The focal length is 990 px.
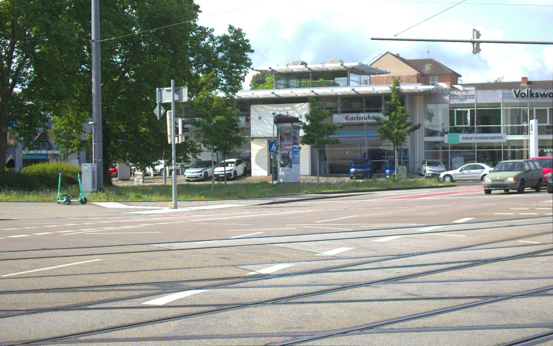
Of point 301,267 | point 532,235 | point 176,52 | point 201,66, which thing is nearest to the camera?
point 301,267

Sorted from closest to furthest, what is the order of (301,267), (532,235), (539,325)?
(539,325) < (301,267) < (532,235)

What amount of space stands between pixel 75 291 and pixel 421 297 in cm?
418

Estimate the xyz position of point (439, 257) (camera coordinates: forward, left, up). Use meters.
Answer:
(15.36, -2.56, -1.36)

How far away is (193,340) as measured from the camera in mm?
8565

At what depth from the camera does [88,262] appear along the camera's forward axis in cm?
1552

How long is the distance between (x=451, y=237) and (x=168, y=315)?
34.9 feet

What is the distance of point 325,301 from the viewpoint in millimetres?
10700

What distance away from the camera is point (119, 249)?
1795 centimetres

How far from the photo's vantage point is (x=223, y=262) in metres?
15.1

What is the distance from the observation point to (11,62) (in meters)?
55.7

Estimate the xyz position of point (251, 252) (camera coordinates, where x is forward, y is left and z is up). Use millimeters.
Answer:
(16831, 405, -1398)

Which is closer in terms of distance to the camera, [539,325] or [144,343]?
[144,343]

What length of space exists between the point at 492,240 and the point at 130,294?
9.23 metres

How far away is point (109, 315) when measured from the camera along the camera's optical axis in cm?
995

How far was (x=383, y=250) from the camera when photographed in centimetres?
1684

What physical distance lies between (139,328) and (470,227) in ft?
45.9

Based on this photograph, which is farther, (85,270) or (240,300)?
(85,270)

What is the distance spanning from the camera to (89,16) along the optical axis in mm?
55277

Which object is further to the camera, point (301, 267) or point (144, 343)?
point (301, 267)

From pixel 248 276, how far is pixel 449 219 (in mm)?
12848

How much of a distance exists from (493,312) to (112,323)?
12.3 ft

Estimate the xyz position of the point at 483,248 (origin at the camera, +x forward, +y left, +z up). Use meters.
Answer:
(16.73, -3.53, -1.34)
